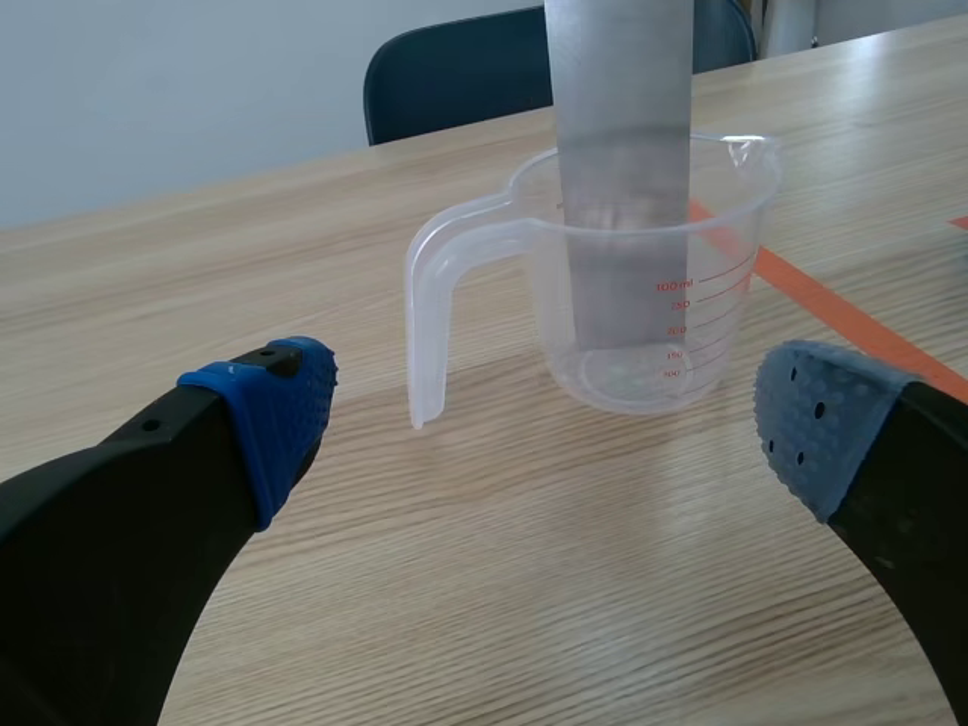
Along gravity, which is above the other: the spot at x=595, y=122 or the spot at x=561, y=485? The spot at x=595, y=122.
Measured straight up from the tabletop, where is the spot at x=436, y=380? 0.6 inches.
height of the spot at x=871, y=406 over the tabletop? 4.2 inches.
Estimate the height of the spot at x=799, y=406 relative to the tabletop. 3.8 inches.
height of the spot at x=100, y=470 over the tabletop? 4.9 inches.
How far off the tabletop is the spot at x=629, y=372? 0.9 inches.
